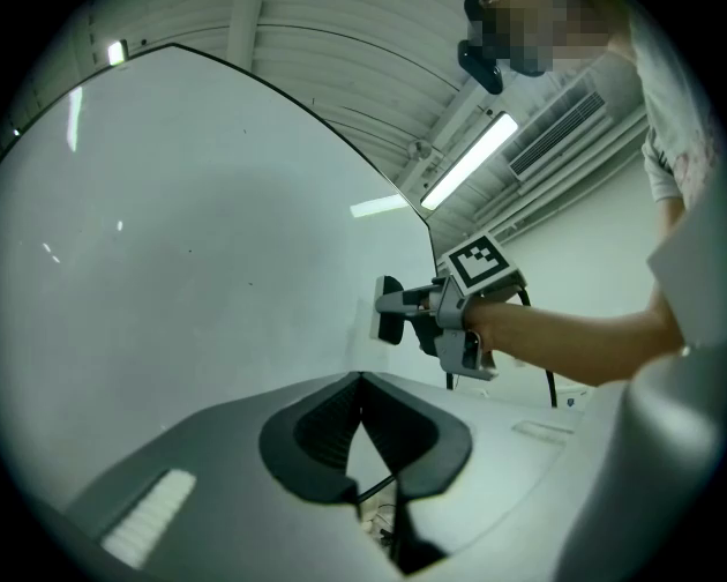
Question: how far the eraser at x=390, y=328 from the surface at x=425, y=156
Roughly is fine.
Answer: Roughly 1369 millimetres

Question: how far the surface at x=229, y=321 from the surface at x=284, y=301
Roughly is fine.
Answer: Roughly 72 millimetres

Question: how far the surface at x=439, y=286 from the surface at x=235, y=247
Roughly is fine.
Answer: Roughly 255 millimetres

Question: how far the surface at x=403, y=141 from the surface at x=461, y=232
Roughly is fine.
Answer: Roughly 1566 millimetres

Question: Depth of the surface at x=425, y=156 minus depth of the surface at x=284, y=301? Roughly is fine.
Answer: Roughly 834 millimetres

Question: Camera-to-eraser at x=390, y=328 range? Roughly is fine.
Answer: Roughly 262 millimetres

